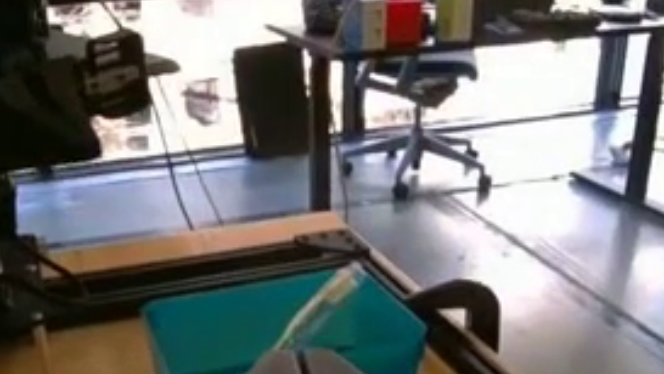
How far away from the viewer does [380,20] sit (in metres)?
2.496

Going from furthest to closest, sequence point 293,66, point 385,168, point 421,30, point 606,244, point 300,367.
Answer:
point 385,168
point 293,66
point 606,244
point 421,30
point 300,367

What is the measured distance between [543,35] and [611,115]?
2.266 m

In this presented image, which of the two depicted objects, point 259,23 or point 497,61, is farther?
point 497,61

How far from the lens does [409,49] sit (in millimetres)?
2495

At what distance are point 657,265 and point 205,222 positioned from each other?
66.27 inches

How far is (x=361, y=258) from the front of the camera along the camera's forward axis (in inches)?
31.25

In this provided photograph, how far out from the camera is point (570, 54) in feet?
15.328

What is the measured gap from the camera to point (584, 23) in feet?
9.024

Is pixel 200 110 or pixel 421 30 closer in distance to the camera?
pixel 421 30

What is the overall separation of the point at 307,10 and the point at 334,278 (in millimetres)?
2351

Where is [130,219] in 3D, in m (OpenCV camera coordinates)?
(-0.845, 0.137, 3.220)

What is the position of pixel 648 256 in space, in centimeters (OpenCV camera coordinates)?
(112.7, 25.6, 297.7)

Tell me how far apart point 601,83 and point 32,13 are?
466.6 centimetres

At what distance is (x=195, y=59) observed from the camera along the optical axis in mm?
3784

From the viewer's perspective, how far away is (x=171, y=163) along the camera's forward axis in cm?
382.5

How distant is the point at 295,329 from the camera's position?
23.48 inches

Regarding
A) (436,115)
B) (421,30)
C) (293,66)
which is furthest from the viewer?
(436,115)

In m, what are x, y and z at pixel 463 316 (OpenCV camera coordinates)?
(0.112, 0.114, 0.697)

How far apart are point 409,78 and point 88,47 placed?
3088mm

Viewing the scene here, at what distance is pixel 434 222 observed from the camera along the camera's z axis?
10.754 ft

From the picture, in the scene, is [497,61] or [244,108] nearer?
[244,108]

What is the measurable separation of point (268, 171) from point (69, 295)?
309.7 cm
